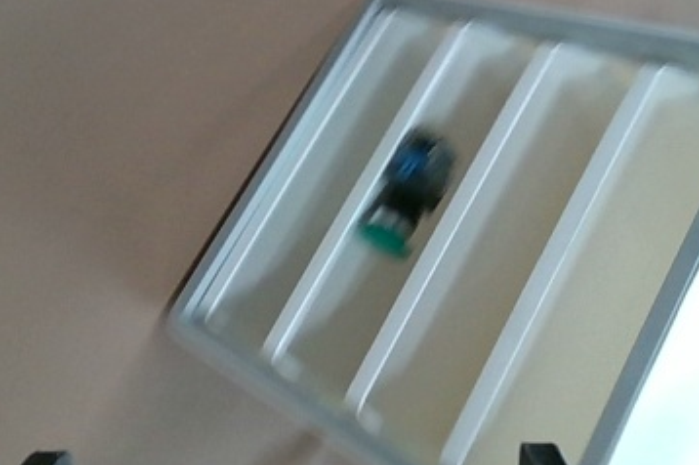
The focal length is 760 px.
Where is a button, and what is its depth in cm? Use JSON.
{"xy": [407, 202], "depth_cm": 48.4}
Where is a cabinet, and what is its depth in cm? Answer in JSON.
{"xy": [696, 288], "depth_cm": 36.5}
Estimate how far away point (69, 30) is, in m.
0.40
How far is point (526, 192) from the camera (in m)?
0.44
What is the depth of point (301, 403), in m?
0.44
